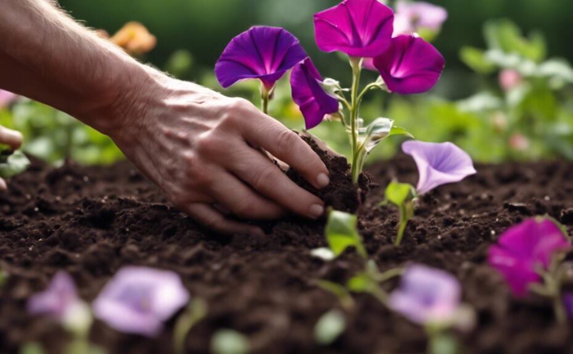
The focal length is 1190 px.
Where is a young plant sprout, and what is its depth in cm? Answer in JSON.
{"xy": [429, 176], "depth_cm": 86.9}
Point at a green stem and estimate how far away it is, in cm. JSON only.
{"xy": [355, 116], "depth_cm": 90.3}
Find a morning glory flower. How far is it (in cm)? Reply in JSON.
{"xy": [140, 300], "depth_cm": 68.8}
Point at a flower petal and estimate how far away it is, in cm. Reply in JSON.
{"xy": [259, 55], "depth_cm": 93.1}
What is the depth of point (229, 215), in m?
0.919
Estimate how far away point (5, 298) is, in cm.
74.6
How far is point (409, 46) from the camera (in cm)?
89.0
